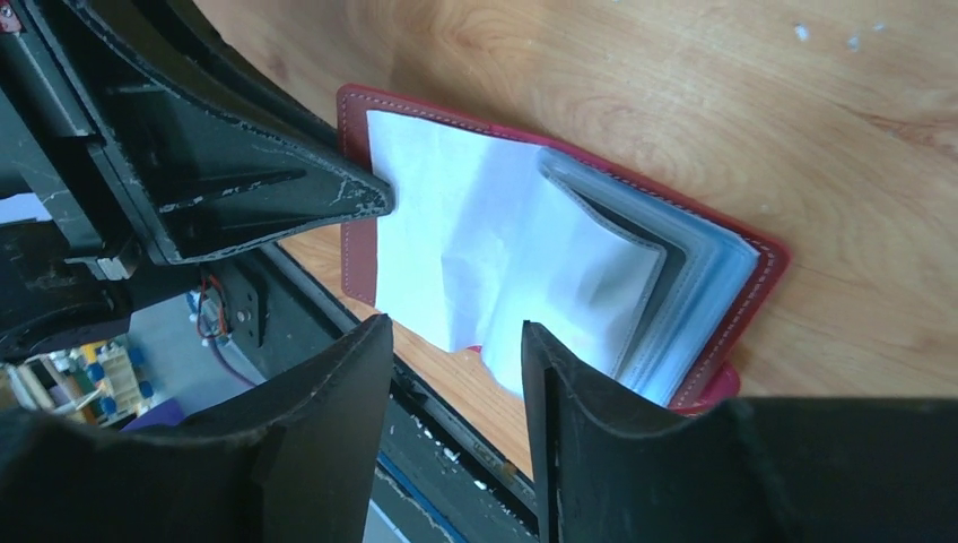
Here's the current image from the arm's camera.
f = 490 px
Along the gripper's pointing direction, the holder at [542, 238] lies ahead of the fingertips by 33 millimetres.
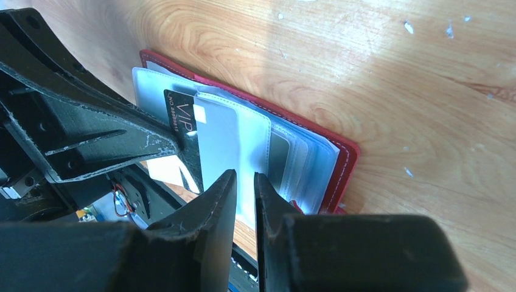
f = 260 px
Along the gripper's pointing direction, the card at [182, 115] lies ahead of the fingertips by 36 millimetres.
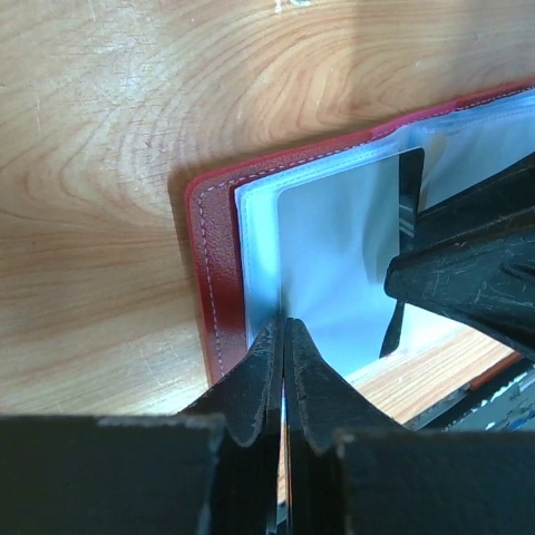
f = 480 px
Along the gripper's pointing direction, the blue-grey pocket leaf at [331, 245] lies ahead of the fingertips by 18 millimetres.
